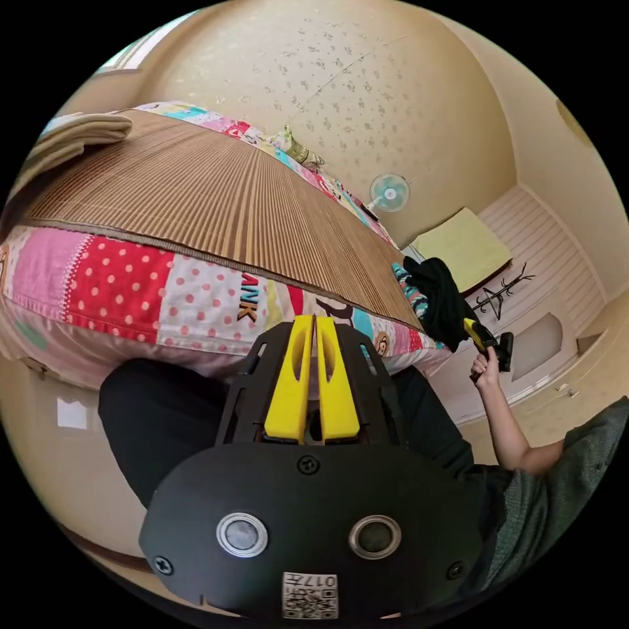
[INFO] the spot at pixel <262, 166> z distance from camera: 54.5 centimeters
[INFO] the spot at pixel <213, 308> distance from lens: 19.4 centimeters
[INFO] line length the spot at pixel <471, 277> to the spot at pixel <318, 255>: 250.3 centimeters
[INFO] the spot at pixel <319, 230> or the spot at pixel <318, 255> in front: The spot at pixel <318, 255>
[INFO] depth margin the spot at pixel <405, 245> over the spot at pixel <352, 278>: 204.2 centimeters
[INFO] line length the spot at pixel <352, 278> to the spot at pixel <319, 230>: 17.8 centimeters
